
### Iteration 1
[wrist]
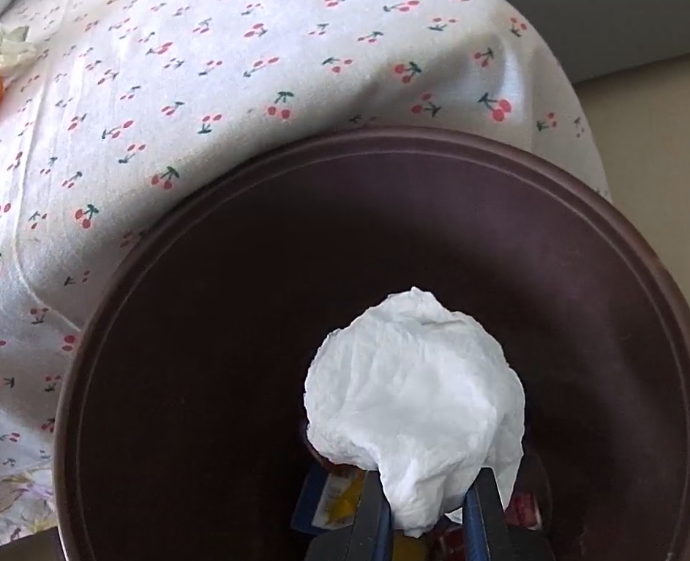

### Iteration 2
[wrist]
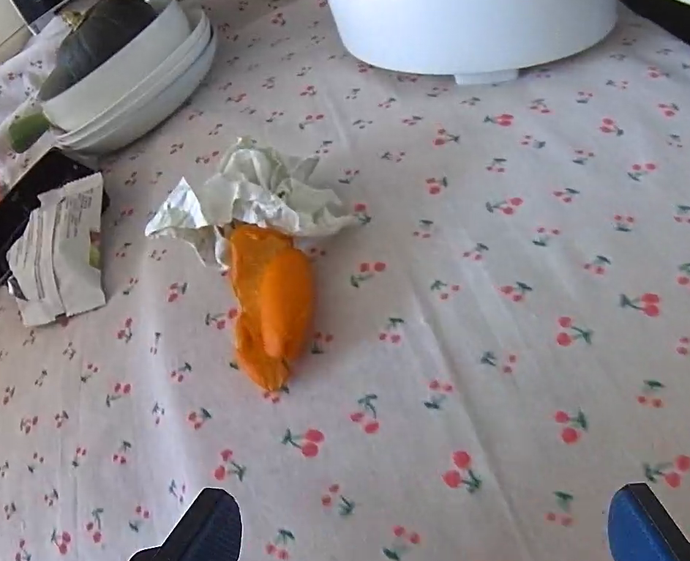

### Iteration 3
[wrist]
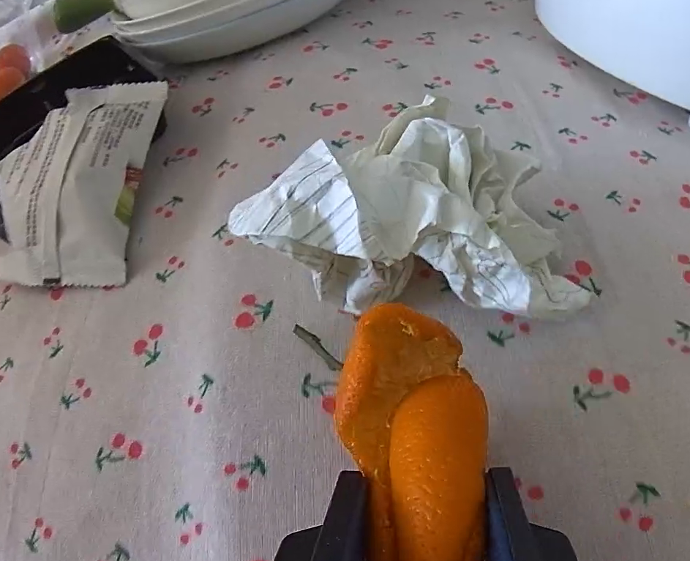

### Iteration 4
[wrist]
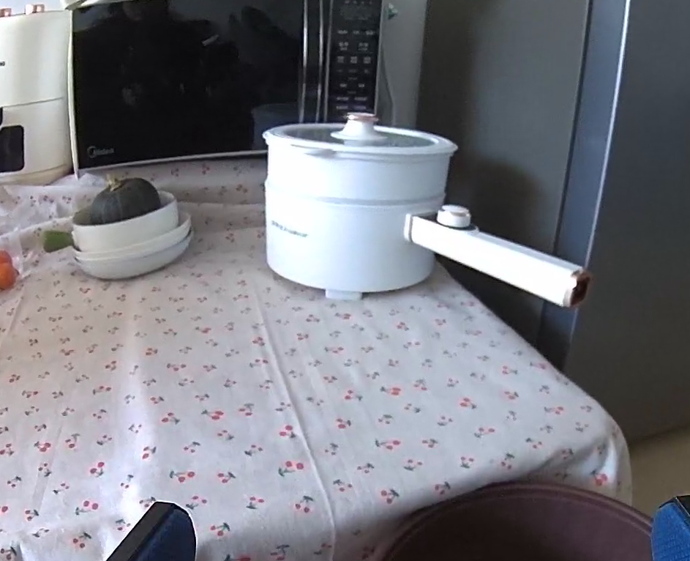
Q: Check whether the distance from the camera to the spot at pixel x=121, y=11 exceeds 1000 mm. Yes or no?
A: No.
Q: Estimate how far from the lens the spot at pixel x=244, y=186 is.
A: Approximately 828 mm.
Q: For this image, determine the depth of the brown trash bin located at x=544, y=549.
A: Approximately 384 mm.
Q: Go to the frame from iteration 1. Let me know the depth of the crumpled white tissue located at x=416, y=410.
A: Approximately 116 mm.
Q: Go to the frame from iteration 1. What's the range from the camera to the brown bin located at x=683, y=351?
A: Approximately 156 mm.
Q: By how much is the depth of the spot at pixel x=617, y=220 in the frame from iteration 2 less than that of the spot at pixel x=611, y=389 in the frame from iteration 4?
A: 460 mm.
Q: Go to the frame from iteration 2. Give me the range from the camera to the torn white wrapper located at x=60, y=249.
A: Approximately 322 mm.
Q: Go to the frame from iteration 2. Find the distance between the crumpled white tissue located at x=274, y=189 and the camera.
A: Approximately 269 mm.
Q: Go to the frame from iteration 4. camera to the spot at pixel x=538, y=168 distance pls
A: Approximately 675 mm.
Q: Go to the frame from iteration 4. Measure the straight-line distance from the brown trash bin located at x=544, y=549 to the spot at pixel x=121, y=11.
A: Approximately 810 mm.
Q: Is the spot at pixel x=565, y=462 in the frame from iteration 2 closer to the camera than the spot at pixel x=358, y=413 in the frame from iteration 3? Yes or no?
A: No.
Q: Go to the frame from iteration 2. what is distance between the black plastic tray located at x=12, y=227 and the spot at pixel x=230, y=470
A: Approximately 314 mm.
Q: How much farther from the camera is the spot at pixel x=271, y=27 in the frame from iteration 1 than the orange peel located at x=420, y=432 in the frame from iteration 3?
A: 162 mm.
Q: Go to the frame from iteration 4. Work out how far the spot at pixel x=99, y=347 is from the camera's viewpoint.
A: Approximately 524 mm.
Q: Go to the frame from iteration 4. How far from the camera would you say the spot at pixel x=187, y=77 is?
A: Approximately 708 mm.
